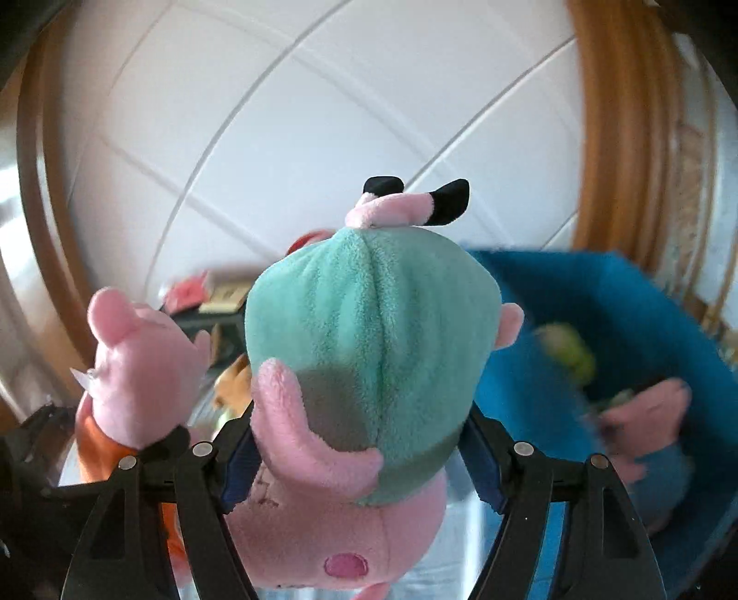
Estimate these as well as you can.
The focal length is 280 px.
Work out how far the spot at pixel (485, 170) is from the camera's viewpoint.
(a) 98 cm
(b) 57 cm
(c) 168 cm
b
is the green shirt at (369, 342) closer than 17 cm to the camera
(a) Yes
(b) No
a
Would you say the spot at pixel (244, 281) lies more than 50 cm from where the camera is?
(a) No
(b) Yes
b
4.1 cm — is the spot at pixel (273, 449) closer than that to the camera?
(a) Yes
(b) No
b
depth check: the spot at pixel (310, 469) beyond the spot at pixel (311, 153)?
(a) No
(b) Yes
a
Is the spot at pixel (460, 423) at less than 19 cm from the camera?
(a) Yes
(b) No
a
